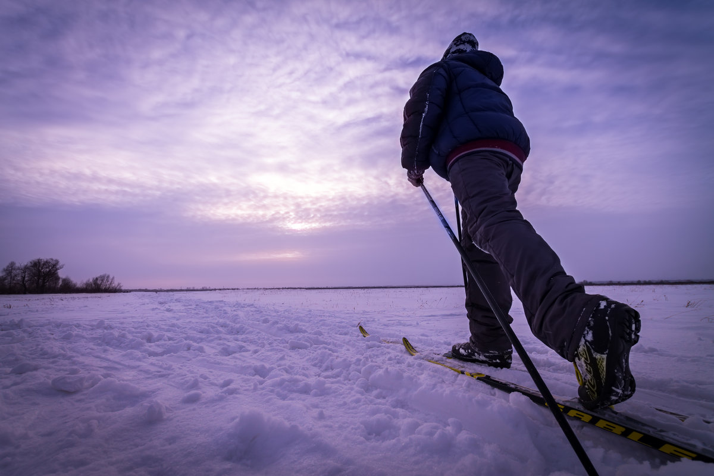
Query: I wonder if the jacket sleeve at (423,117) is further away from the camera than the ski pole at (460,241).
Result: no
Query: Work out how far the black ski boot at (607,354) is from the camera's viewpoint. Use m. Roughly is fine. Tell me briefly.
Result: Approximately 0.8 m.
Query: How far back from the lens is the spot at pixel (617,348), in m? Roughly is fine. Tell me briefly.
Result: Estimated at 0.8 m.
Query: The blue puffy jacket — depth, in m? Roughly is fine. Tell me briefly.
Result: 1.3 m, roughly.
Query: Quick one: depth of the dark grey snow pants, in m? Roughly is fine. Tell me briefly.
Result: I'd estimate 1.0 m.
Query: Estimate the distance from the camera to the spot at pixel (421,100). Use m. Roughly is fine. Tell me briefly.
Result: Its depth is about 1.4 m.
Query: Is the camera more than 3 m away from the spot at pixel (481,140)?
Result: no
Query: what is distance of the spot at pixel (486,122) to the camera
Use m. Roughly is fine. Tell me briefly.
Result: The camera is 1.3 m from the spot at pixel (486,122).
